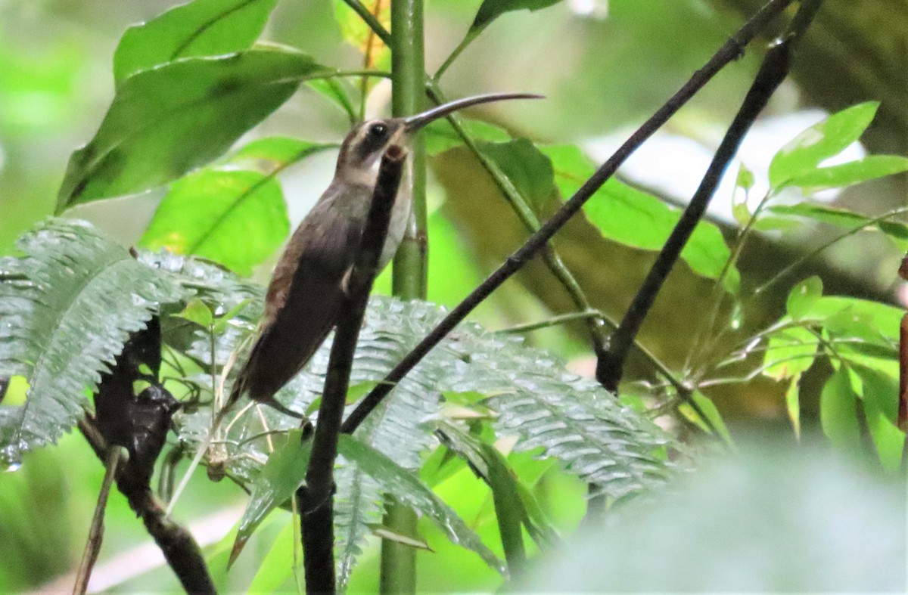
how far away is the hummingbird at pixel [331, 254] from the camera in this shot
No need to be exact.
I'd estimate 30 cm.

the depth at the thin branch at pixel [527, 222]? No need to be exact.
That's 41 cm.

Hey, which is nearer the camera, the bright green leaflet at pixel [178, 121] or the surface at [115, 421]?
The surface at [115, 421] is closest.

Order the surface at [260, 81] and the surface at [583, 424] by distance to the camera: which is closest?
The surface at [583, 424], by the look of it.

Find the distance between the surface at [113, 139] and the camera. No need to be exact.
Roughly 42 cm.

